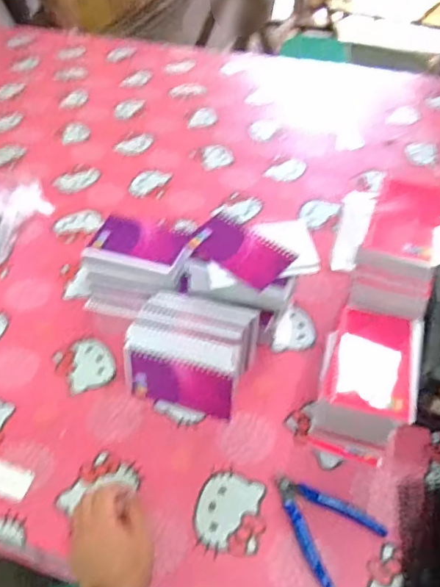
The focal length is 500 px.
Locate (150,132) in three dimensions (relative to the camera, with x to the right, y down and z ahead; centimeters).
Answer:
(-14.8, -34.1, 105.5)

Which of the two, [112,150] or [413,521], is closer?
[413,521]

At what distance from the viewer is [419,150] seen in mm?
983

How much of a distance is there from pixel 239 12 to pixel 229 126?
1.590 m

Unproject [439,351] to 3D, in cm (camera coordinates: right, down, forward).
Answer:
(25.0, 6.6, 56.9)

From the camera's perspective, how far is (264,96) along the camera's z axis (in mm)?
1144

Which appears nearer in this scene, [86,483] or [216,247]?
[86,483]

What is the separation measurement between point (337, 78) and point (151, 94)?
442mm

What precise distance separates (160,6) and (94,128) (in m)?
1.542

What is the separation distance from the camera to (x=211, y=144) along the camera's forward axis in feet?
3.337

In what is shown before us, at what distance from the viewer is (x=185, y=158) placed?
983mm

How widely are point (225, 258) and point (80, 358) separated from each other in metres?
0.237

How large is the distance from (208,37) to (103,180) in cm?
177.6

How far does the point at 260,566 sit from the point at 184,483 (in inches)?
4.49

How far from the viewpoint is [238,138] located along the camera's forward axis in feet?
3.367

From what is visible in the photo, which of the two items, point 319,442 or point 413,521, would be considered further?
point 319,442

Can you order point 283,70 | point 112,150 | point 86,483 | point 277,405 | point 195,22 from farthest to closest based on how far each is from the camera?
point 195,22
point 283,70
point 112,150
point 277,405
point 86,483

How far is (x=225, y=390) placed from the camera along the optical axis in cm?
56.7

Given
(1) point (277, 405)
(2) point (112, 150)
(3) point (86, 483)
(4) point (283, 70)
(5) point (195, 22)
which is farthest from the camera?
(5) point (195, 22)

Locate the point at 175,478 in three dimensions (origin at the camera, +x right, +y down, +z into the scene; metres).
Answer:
(-0.050, 0.206, 0.558)

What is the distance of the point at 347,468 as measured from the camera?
56.2 centimetres

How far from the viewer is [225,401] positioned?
0.571 metres

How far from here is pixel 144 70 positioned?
1.241 m
